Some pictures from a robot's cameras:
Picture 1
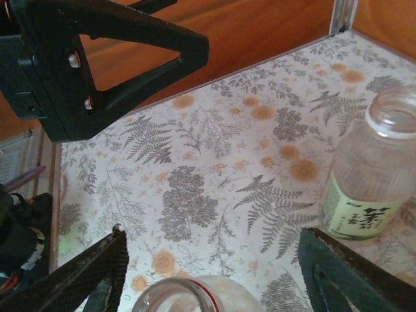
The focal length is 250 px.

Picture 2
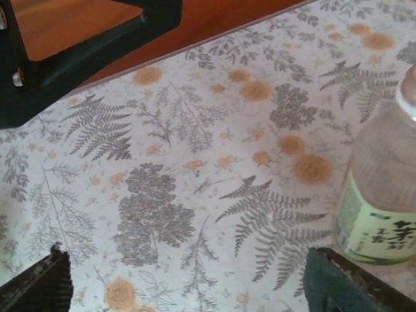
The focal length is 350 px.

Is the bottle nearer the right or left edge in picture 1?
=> Right
